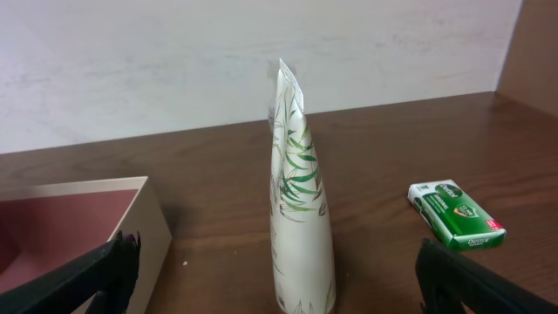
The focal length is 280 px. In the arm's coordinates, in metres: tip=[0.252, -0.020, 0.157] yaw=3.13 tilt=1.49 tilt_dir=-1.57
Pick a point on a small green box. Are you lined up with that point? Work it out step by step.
Small green box: pixel (466, 228)
Where the gripper would land, going straight down: below the picture
Error right in the picture: about 0.164 m
Error up in the picture: about 0.141 m
Picture right, in the arm's axes = (cos(yaw), sin(yaw)) = (cos(3.13), sin(3.13)) = (-1.000, 0.012)
Picture up, in the arm's axes = (-sin(yaw), cos(yaw)) = (-0.012, -1.000)
Move = error right * picture right + error up * picture up = 0.164 * (-1.000, 0.012) + 0.141 * (-0.012, -1.000) = (-0.166, -0.139) m
Target = tip + move = (0.252, -0.020) + (-0.166, -0.139) = (0.086, -0.159) m
Distance to move = sqrt((-0.166)^2 + (-0.139)^2) = 0.217 m
Lined up (within 0.02 m)? 0.217 >= 0.02, so no
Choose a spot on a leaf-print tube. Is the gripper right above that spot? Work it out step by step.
Leaf-print tube: pixel (301, 230)
Where the gripper would land, going straight down: below the picture
Error right in the picture: about 0.007 m
Error up in the picture: about 0.065 m
Picture right, in the arm's axes = (cos(yaw), sin(yaw)) = (cos(3.13), sin(3.13)) = (-1.000, 0.012)
Picture up, in the arm's axes = (-sin(yaw), cos(yaw)) = (-0.012, -1.000)
Move = error right * picture right + error up * picture up = 0.007 * (-1.000, 0.012) + 0.065 * (-0.012, -1.000) = (-0.008, -0.065) m
Target = tip + move = (0.252, -0.020) + (-0.008, -0.065) = (0.244, -0.085) m
Distance to move = sqrt((-0.008)^2 + (-0.065)^2) = 0.065 m
Lined up (within 0.02 m)? 0.065 >= 0.02, so no
